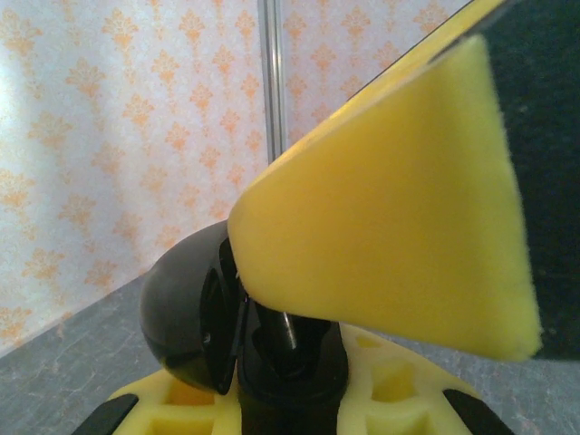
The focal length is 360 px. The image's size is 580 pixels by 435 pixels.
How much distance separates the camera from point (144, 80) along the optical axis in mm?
598

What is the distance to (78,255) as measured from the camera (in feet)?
1.89

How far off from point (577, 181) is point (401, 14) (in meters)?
0.73

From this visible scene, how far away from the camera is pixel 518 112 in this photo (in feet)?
0.10

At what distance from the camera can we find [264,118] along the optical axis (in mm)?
866

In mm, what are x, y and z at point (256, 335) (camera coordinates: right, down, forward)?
(-6, 23, 71)

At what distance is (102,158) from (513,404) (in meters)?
0.66

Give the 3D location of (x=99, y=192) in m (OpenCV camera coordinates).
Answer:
(-0.306, -0.042, 0.581)

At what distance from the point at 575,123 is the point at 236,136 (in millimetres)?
809

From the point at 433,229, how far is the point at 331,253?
1.3 centimetres

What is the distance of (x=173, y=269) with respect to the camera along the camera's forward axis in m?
0.07

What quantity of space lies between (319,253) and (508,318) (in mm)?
22

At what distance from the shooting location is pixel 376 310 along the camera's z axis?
0.04 metres

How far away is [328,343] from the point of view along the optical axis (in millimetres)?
71

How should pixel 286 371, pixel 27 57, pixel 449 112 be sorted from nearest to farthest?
1. pixel 449 112
2. pixel 286 371
3. pixel 27 57

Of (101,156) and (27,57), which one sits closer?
(27,57)

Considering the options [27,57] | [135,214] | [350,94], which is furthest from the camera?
[350,94]

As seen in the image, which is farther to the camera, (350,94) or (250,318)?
(350,94)

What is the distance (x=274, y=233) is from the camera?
50 mm

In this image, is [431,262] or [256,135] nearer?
[431,262]

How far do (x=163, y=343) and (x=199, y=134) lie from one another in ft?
2.33

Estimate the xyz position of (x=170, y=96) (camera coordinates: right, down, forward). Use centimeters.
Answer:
(-20.9, -22.2, 64.6)

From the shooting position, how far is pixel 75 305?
0.59 meters
